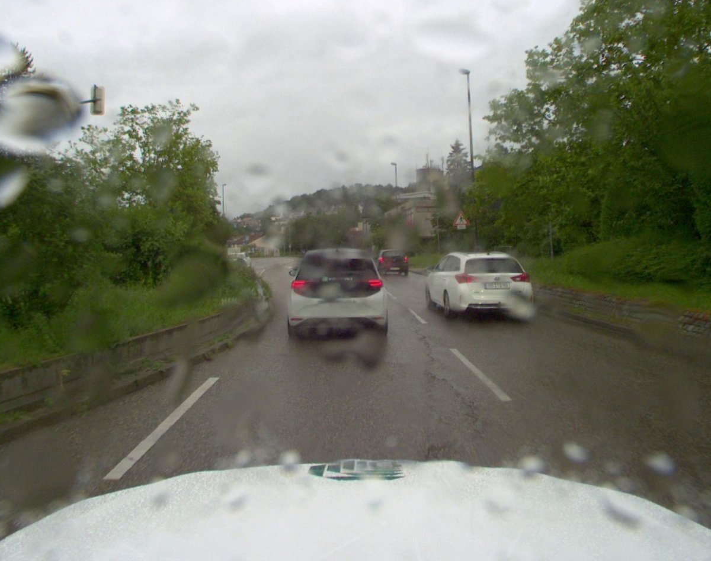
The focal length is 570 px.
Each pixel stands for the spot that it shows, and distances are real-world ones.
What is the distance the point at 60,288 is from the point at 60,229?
0.86m

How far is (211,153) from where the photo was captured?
58.6 m

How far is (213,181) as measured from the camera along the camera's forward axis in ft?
222

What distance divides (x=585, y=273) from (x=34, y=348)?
15084 millimetres

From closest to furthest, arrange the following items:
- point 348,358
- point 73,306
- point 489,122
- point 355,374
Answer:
point 73,306, point 348,358, point 355,374, point 489,122

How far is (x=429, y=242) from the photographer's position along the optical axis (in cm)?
6802

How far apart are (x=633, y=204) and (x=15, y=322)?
51.3ft

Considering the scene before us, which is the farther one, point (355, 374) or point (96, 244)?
point (355, 374)

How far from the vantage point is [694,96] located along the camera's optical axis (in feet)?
39.9

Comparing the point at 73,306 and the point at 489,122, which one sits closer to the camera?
the point at 73,306

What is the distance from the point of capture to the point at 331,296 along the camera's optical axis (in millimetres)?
9318

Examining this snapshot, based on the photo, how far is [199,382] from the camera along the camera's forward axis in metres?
6.72

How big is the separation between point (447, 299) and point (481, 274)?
136 centimetres

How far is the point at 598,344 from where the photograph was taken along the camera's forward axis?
9.16 metres

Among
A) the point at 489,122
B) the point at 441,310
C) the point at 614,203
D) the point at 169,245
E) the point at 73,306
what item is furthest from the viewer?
the point at 489,122

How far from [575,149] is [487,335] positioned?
1542 cm

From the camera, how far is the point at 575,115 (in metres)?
22.2

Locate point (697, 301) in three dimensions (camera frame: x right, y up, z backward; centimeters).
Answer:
(580, -34, -993)

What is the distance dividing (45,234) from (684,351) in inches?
344

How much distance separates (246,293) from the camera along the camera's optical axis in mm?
12538

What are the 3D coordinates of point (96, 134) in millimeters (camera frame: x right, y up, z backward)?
(-26494, 14730, -57447)

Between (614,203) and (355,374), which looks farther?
(614,203)

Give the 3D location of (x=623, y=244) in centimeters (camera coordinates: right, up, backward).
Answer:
(704, 97, -1521)
